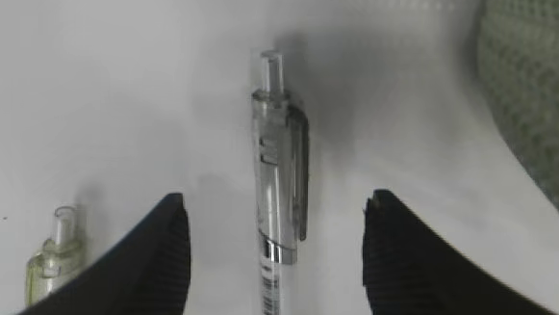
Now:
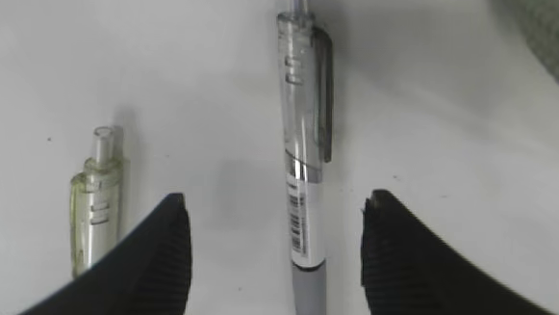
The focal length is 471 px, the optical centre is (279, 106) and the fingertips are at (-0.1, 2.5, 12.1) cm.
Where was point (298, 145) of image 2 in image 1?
[272, 226]
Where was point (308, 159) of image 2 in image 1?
[282, 240]
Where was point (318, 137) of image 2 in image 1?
[293, 216]
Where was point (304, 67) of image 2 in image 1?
[279, 147]
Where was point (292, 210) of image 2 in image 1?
[265, 292]
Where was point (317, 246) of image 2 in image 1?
out of view
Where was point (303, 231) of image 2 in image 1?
out of view
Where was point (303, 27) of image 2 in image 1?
[278, 107]
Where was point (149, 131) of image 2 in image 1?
[115, 211]
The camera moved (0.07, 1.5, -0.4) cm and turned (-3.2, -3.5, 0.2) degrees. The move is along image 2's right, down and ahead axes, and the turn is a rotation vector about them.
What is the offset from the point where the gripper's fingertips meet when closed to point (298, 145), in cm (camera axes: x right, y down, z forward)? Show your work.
Match in image 1: (272, 226)
Lens distortion: small
Without the rotation = (272, 226) rotated by (3.2, 3.5, -0.2) degrees = (301, 198)
Parallax in y = 198 − 145 = 53 px
Pixels from centre = 198 − 106 = 92 px
Depth = (focal length × move down − pixels from centre × move ahead) / parallax = (471 × 1.5 − 92 × (-0.4)) / 53 = (706.5 − (-36.8)) / 53 = 743.3 / 53 = 14.0 cm
Right of the camera = (x − centre x) × depth / focal length = (298 − 279) × 14.0 / 471 = 0.6 cm
Down from the camera = (y − centre y) × depth / focal length = (145 − 106) × 14.0 / 471 = 1.2 cm
From the fingertips = (right, down, depth) − fingertips = (0.6, 1.2, 14.0) − (-0.1, 2.5, 12.1) = (0.7, -1.3, 1.9) cm
Would the fingertips close on that exact spot? no
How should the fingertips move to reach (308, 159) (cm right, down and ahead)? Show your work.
Match in image 1: (282, 240)
Lens distortion: small
Without the rotation = (282, 240) rotated by (3.2, 3.5, -0.2) degrees = (311, 212)
Parallax in y = 212 − 159 = 53 px
Pixels from centre = 212 − 106 = 106 px
Depth = (focal length × move down − pixels from centre × move ahead) / parallax = (471 × 1.5 − 106 × (-0.4)) / 53 = (706.5 − (-42.4)) / 53 = 748.9 / 53 = 14.1 cm
Right of the camera = (x − centre x) × depth / focal length = (308 − 279) × 14.1 / 471 = 0.9 cm
Down from the camera = (y − centre y) × depth / focal length = (159 − 106) × 14.1 / 471 = 1.6 cm
From the fingertips = (right, down, depth) − fingertips = (0.9, 1.6, 14.1) − (-0.1, 2.5, 12.1) = (1.0, -0.9, 2.0) cm
Would the fingertips close on that exact spot? no
